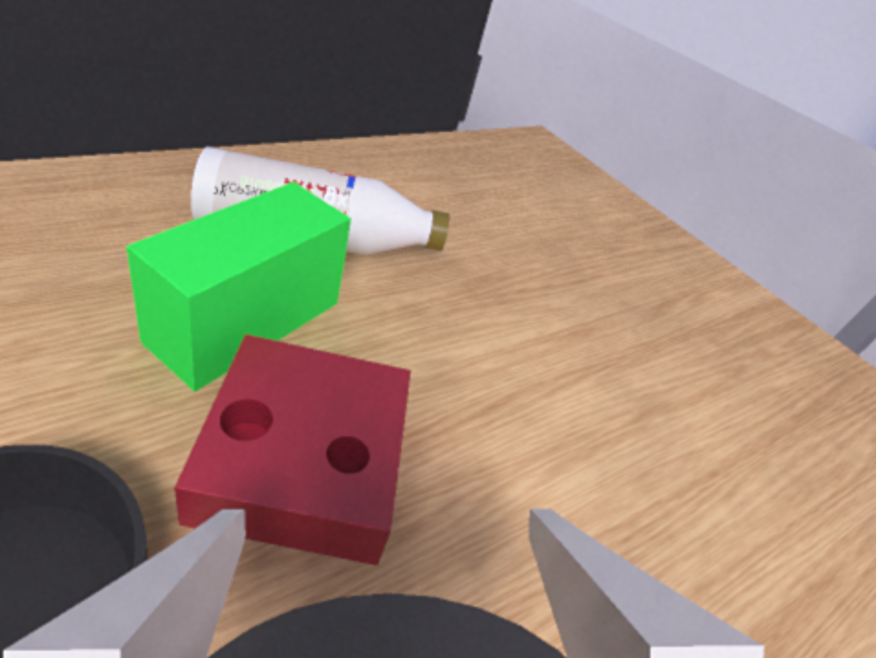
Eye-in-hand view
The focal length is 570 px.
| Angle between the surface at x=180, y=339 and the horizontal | 90° |
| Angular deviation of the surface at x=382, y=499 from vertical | 90° |
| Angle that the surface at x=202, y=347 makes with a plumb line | 0° |
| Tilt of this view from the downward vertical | 48° |
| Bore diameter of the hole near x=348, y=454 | 0.021m |
